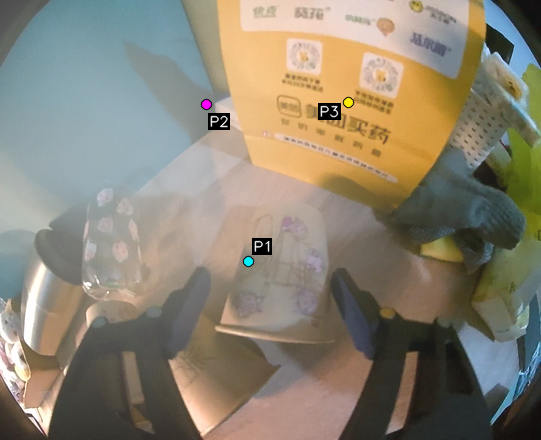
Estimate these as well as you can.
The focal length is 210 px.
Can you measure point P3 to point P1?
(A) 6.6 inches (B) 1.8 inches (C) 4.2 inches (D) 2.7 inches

(C) 4.2 inches

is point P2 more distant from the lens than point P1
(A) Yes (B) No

(A) Yes

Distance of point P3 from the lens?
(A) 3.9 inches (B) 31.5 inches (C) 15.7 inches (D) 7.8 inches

(A) 3.9 inches

